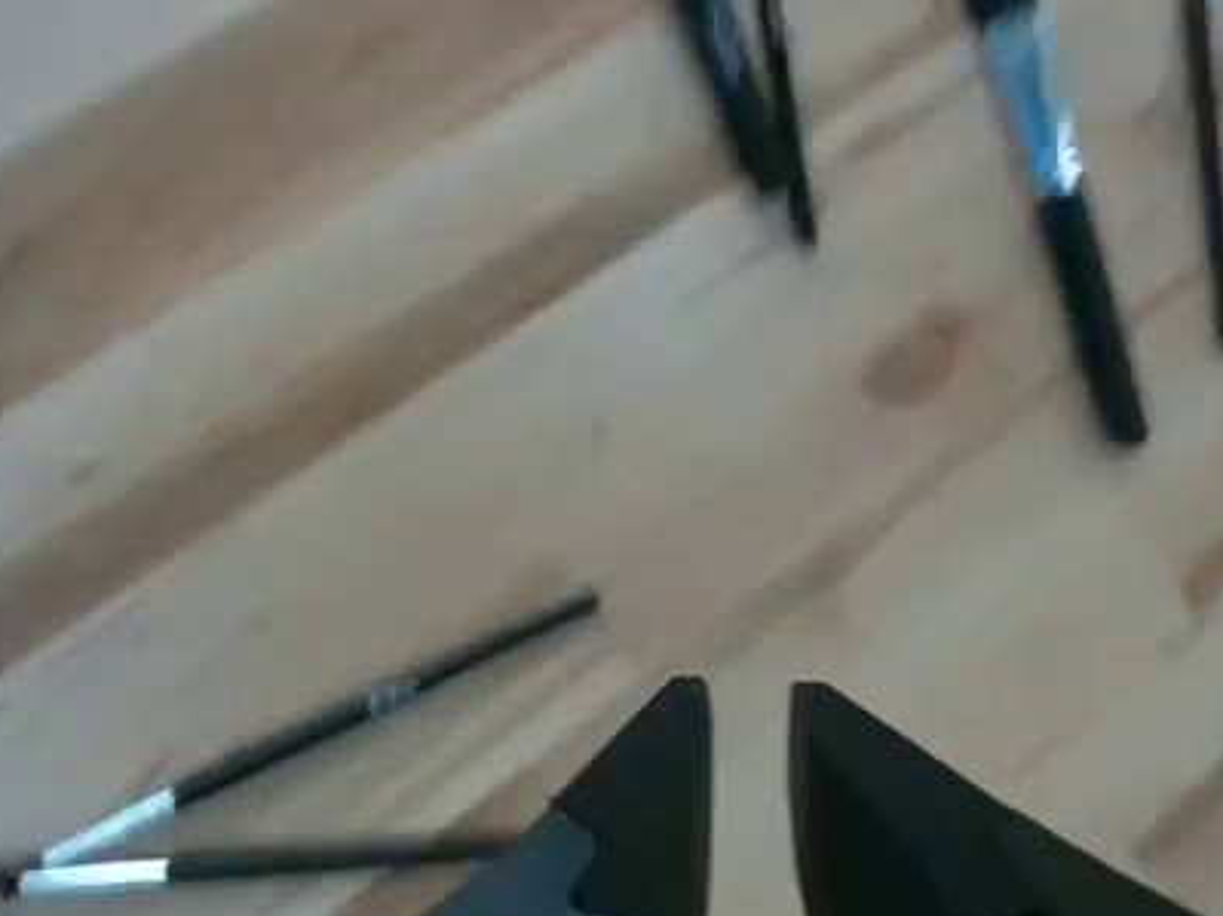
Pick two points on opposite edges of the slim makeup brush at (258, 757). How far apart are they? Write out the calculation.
Actual size ≈ 13.9 cm
Endpoints: (41, 862), (596, 595)
Size in pixels = √((596 − 41)² + (862 − 595)²) = 616 px
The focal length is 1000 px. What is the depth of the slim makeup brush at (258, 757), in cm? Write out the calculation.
Depth = focal length × actual size / size in pixels = 1000 × 13.9 / 616 = 22.6 cm
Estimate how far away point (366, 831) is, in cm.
23.9
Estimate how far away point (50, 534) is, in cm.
21.5
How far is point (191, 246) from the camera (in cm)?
21.7
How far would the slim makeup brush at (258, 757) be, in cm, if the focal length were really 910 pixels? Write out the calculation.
Depth = focal length × actual size / size in pixels = 910 × 13.9 / 616 = 20.5 cm
